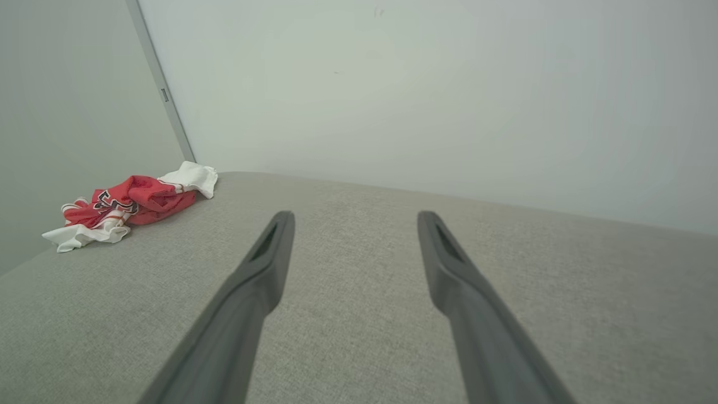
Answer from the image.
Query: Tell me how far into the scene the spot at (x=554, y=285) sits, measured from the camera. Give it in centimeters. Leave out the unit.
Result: 25.3
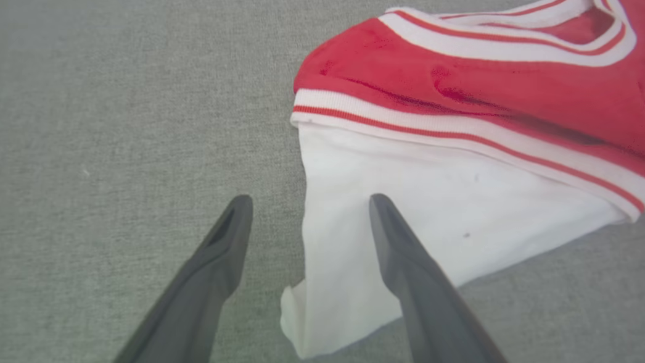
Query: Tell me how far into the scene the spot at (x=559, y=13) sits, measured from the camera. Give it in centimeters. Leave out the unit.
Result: 18.4
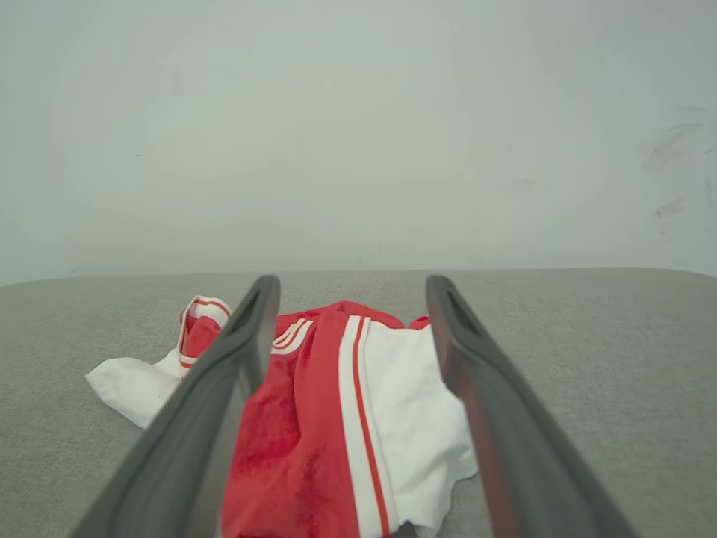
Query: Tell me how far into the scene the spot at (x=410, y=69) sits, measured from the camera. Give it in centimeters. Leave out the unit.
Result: 51.6
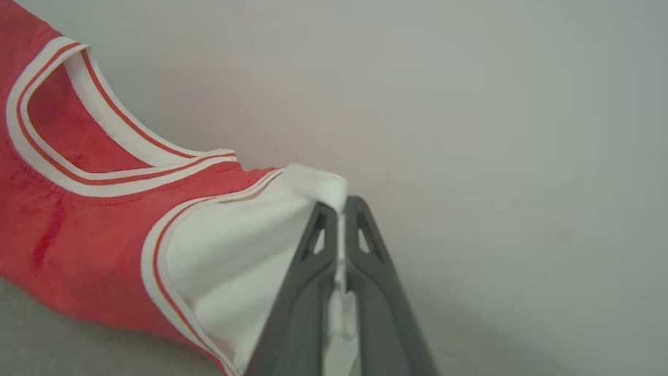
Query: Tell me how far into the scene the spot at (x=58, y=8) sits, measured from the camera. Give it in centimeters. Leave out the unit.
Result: 45.2
